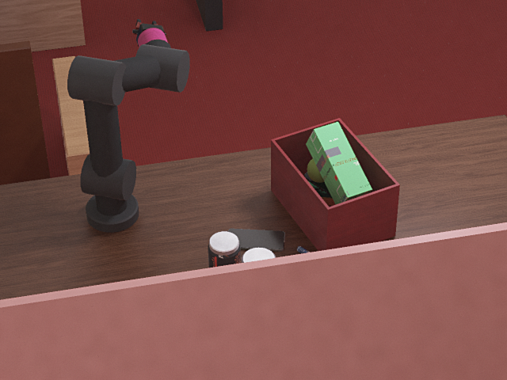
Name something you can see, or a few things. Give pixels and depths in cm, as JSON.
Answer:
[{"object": "box", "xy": [337, 163], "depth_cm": 307.3}]

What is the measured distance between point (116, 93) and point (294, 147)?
1.765ft

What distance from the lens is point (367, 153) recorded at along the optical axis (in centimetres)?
317.4

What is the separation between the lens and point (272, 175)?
10.778 feet

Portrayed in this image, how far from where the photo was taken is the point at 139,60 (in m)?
3.020

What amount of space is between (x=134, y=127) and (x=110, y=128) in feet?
5.720

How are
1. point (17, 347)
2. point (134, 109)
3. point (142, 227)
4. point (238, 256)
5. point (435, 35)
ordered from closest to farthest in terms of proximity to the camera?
1. point (17, 347)
2. point (238, 256)
3. point (142, 227)
4. point (134, 109)
5. point (435, 35)

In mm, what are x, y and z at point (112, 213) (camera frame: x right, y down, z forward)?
(-358, 59, 3198)

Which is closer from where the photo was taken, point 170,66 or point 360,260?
point 360,260

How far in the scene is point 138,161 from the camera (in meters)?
4.613

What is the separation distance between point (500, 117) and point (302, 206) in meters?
0.738

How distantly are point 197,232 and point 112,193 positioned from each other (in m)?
0.241

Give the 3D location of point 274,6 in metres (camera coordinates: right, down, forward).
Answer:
(0.090, -0.783, 5.392)

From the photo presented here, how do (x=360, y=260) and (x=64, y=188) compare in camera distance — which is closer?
(x=360, y=260)

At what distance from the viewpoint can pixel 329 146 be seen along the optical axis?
3.089 m

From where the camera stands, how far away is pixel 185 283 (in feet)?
7.806

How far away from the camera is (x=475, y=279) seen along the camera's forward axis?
2.542 metres

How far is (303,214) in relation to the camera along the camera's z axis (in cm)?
316.8
